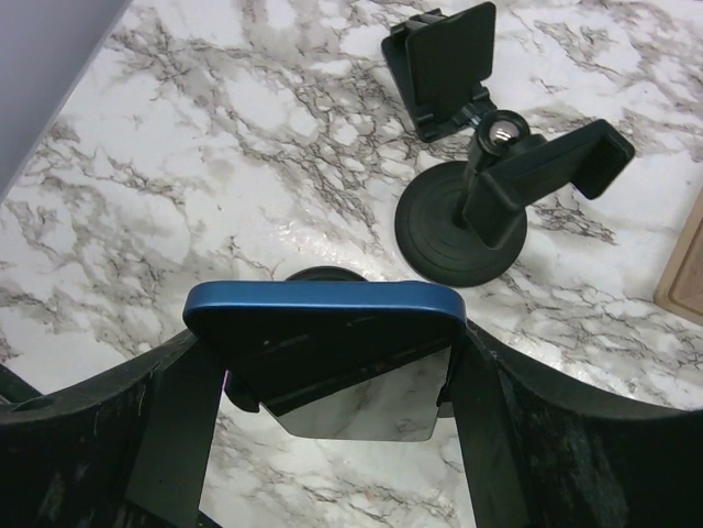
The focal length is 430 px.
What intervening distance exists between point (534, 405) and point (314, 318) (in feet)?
0.16

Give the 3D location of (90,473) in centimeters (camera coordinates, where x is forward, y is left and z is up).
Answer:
(7.1, 4.4, -3.4)

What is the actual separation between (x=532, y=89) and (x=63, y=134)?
47.9cm

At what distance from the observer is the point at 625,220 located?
36.6 centimetres

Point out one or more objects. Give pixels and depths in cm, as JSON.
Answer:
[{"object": "phone", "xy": [324, 319], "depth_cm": 9.9}]

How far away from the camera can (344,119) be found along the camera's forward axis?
414mm

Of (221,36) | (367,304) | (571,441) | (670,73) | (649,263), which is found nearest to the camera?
(571,441)

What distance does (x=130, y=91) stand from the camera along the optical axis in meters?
0.45

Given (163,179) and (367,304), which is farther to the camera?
(163,179)

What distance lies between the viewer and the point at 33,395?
1.344ft

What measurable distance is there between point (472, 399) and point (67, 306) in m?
0.44

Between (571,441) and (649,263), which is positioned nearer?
(571,441)

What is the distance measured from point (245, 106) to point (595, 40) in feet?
1.11

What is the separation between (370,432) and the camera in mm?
204

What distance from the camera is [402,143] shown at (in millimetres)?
403

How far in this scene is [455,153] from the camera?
0.40 m

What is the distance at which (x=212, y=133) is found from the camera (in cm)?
43.1

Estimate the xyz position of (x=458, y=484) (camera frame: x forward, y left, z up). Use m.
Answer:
(0.350, -0.085, -0.178)
